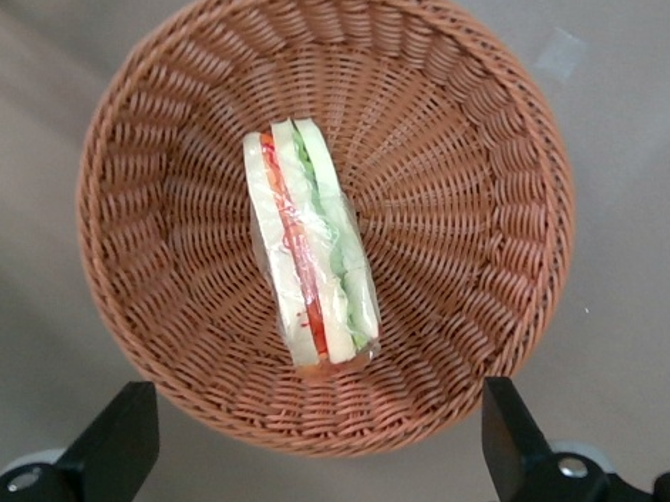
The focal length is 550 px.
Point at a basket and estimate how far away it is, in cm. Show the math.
Position in the image: (440, 130)
Opposite edges: (78, 211), (572, 211)
Size in the image = 572 - 78 = 494 px
True size ≈ 28.9 cm
Distance = focal length · true size / size in the image = 550 · 28.9 / 494 = 32.2 cm
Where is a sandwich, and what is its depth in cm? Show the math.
Position in the image: (303, 226)
Opposite edges: (264, 258), (357, 232)
Size in the image = √((357 - 264)² + (258 - 232)²) = 97 px
True size ≈ 5.1 cm
Distance = focal length · true size / size in the image = 550 · 5.1 / 97 = 28.9 cm
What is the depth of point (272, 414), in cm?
35.5
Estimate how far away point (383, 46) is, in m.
0.345
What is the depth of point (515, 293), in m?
0.339
